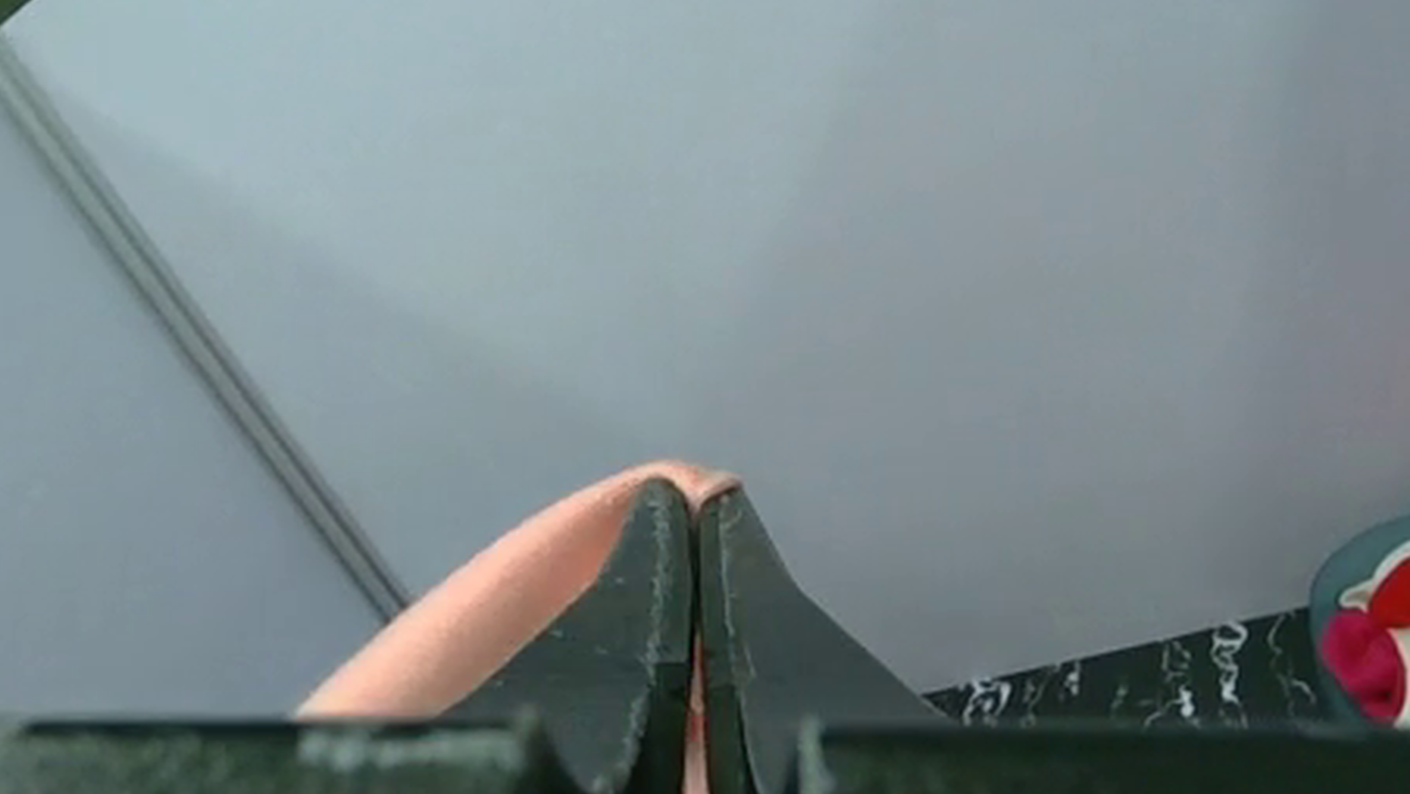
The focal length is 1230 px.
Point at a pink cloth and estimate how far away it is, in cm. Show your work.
Location: (1361, 651)
Endpoints: (1333, 619), (1402, 705)
Apparent span = √((1402 - 1333)² + (705 - 619)²) = 110 px
Physical span ≈ 7.0 cm
Distance from the camera = focal length · physical span / apparent span = 1230 · 7.0 / 110 = 78.3 cm
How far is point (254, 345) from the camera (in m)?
1.171
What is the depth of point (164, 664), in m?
1.051
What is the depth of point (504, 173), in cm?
99.3
